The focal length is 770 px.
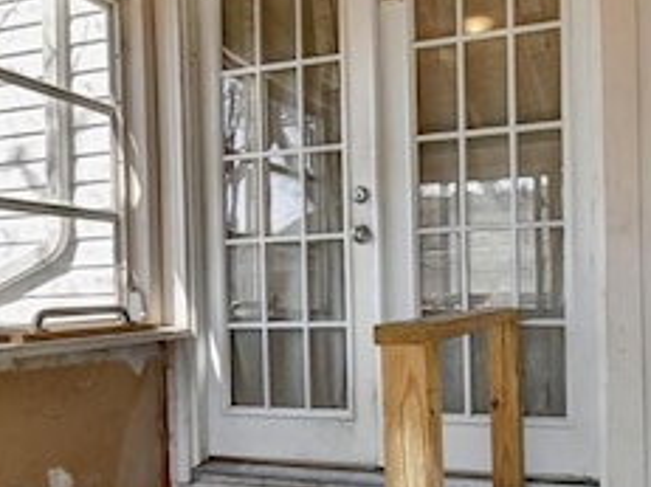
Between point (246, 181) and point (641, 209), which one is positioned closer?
point (641, 209)

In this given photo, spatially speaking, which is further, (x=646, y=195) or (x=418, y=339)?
(x=646, y=195)

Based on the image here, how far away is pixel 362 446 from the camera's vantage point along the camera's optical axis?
266 centimetres

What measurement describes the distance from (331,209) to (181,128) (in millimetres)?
647

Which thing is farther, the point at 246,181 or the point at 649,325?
the point at 246,181

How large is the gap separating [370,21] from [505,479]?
5.14ft

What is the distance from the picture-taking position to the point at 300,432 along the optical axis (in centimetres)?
276

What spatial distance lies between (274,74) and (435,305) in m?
1.03

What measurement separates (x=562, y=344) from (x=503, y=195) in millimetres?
519

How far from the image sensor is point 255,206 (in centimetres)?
288

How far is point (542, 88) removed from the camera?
2.53 metres

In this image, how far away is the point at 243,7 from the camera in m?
2.95

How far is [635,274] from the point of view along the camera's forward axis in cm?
226

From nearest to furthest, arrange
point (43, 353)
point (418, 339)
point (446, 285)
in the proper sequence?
1. point (418, 339)
2. point (43, 353)
3. point (446, 285)

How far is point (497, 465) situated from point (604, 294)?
607 millimetres

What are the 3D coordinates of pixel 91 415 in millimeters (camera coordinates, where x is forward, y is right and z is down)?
(2469, -764, 569)

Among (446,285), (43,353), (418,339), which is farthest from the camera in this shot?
(446,285)

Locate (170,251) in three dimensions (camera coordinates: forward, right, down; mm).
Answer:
(2893, -582, 42)

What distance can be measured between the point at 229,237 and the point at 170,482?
95 centimetres

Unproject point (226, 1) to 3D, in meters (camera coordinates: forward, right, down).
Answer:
(2.98, -0.37, -0.90)

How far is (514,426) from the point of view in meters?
2.29

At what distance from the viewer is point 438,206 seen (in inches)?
103

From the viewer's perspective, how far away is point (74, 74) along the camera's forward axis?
2681 mm
